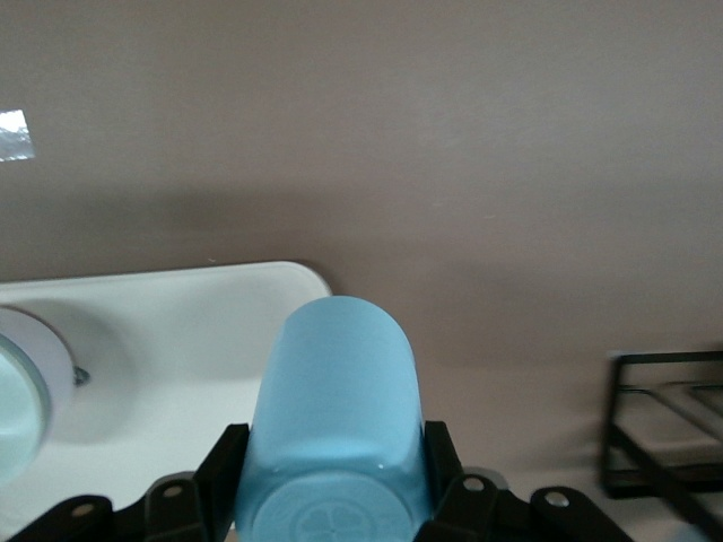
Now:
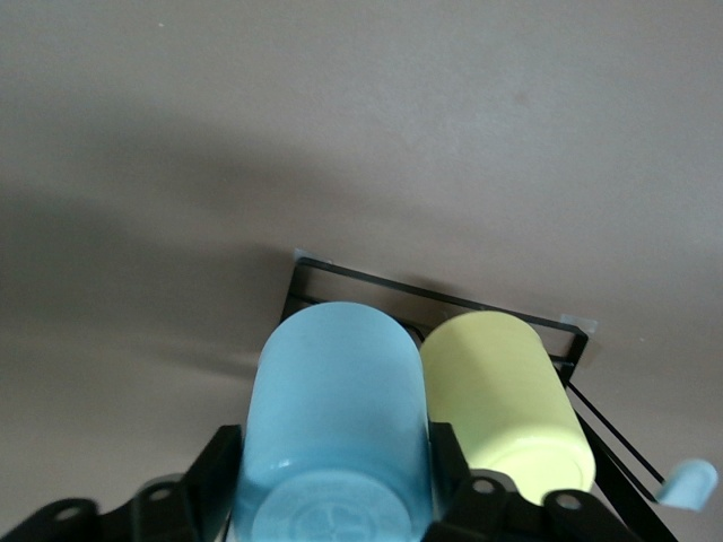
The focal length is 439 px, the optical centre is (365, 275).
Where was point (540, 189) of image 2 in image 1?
out of view
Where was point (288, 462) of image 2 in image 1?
moved
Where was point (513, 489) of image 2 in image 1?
on the gripper
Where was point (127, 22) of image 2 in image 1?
[474, 220]
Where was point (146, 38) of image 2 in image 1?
[489, 227]
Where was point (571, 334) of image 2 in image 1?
out of view
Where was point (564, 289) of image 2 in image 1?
out of view
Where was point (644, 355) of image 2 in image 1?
out of view
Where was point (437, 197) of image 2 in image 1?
out of view
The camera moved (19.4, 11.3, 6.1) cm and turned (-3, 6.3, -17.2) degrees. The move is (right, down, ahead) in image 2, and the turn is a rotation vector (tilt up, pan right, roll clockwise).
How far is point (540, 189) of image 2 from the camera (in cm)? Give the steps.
In image 1: out of view, so can't triangulate
Depth by eye ≈ 30.5 cm
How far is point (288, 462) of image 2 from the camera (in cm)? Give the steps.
In image 1: it moved, so can't triangulate
Depth by eye ≈ 11.8 cm
